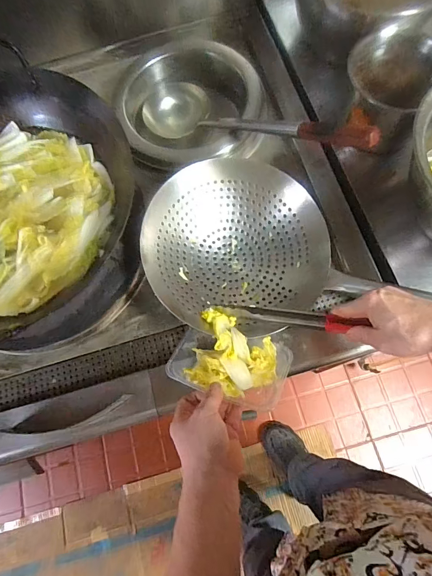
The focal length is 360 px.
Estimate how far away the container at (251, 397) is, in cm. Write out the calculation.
Endpoints: (165, 368), (290, 368)
Real size ≈ 18.0 cm
Size in pixels = 290 - 165 = 125 px
Distance = focal length × real size / size in pixels = 360 × 18.0 / 125 = 51.8 cm
